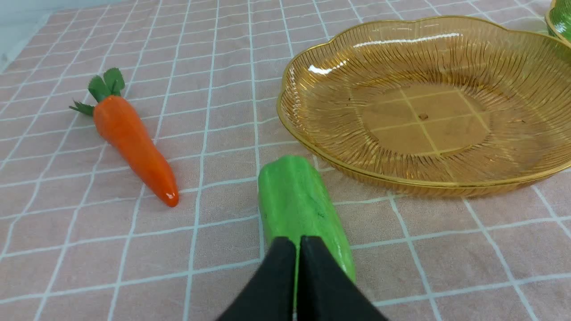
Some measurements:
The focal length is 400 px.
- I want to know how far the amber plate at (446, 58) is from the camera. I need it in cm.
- 39.8 cm
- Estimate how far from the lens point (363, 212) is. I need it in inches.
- 11.0 in
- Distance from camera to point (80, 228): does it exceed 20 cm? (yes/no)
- yes
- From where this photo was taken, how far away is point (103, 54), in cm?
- 53.8 cm
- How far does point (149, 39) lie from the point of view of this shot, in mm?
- 555 mm
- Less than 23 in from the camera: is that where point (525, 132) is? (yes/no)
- yes
